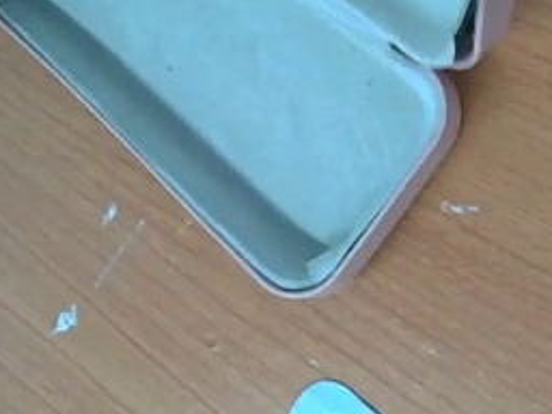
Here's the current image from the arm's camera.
The camera is separated from the surface at (436, 290) by 209 millimetres.
The z-distance from the camera to the surface at (395, 318) is 215 millimetres.
Between the surface at (395, 318) and the surface at (261, 160), the distance is 58 millimetres.
In camera coordinates, the surface at (527, 229) has a depth of 197 millimetres.
From the lens, the surface at (514, 156) is about 199 millimetres away.
The distance between the lens and the surface at (214, 240) is 247 millimetres.
The range from the camera to the surface at (261, 160) is 237 millimetres.
